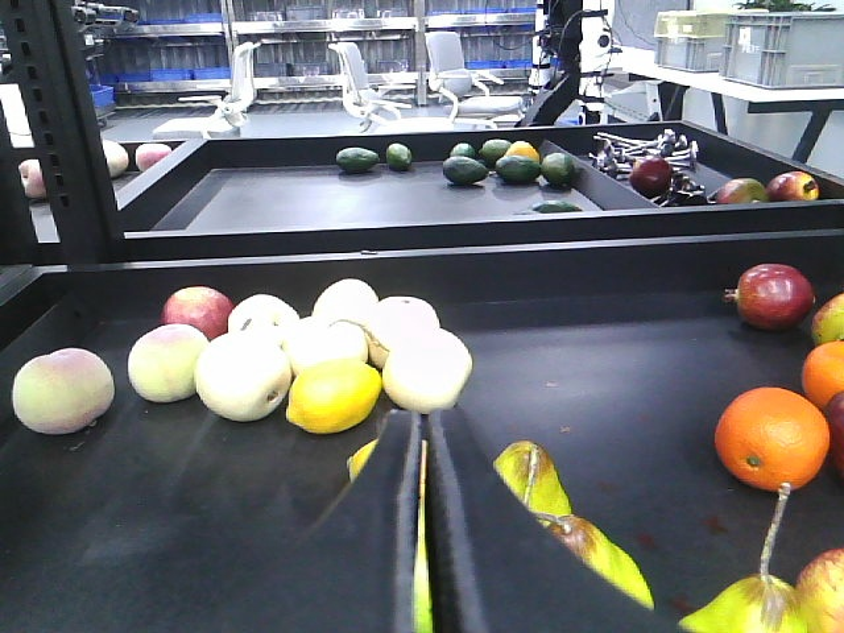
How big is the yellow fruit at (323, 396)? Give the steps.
Actual span ≈ 8.0 cm
Endpoints: (289, 396), (377, 396)
Span in the image = 377 - 289 = 88 px
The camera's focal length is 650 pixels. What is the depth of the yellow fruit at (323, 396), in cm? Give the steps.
Depth = focal length × actual span / span in the image = 650 × 8.0 / 88 = 59.1 cm
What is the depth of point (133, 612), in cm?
42.8
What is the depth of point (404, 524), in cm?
8.0
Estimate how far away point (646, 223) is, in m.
0.94
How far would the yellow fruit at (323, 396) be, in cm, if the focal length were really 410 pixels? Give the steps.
Depth = focal length × actual span / span in the image = 410 × 8.0 / 88 = 37.3 cm
